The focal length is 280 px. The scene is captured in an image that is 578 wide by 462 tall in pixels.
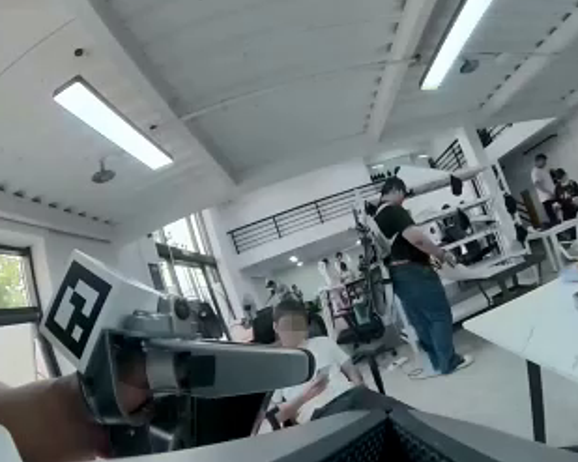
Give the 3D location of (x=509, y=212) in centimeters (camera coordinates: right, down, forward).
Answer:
(271.7, -33.3, 284.1)

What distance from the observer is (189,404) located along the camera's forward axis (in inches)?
7.79

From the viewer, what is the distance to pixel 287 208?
5673 millimetres

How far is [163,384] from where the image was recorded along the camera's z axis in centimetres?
18.1

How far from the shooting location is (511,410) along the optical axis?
3.473 ft

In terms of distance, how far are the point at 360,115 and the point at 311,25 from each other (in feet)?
5.220

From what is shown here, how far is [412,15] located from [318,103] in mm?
1364

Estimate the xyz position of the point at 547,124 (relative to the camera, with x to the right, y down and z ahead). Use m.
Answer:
(4.484, -2.238, 3.674)

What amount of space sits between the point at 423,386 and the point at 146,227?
3.929 m

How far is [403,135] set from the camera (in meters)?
3.743

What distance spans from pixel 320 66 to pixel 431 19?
1041 millimetres

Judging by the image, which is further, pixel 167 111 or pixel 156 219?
pixel 156 219

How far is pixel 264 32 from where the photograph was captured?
6.489ft

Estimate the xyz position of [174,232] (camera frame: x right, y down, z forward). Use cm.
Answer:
(-251.0, 0.7, 650.1)

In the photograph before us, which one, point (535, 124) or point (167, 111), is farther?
point (535, 124)

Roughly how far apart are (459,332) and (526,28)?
3521 millimetres

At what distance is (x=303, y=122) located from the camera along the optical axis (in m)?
3.278

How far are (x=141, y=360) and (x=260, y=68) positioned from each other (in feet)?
8.483

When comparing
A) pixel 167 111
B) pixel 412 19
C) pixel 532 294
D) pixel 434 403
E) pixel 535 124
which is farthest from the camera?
pixel 535 124

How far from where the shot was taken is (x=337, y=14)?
1.894 meters

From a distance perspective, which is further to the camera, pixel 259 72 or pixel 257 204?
pixel 257 204

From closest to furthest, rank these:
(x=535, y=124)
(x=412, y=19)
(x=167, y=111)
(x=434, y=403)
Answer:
(x=434, y=403) < (x=412, y=19) < (x=167, y=111) < (x=535, y=124)

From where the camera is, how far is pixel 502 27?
200.9 centimetres
